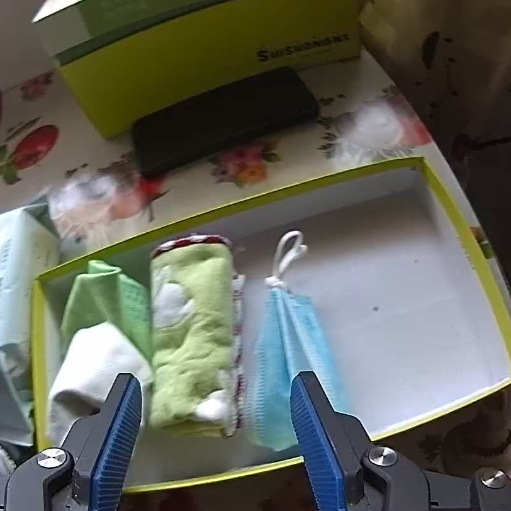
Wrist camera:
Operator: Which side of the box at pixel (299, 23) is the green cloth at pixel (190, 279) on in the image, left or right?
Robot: Left.
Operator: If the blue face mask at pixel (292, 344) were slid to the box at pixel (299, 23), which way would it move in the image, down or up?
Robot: Up.
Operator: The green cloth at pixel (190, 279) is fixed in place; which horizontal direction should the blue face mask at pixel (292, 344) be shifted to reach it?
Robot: Left.
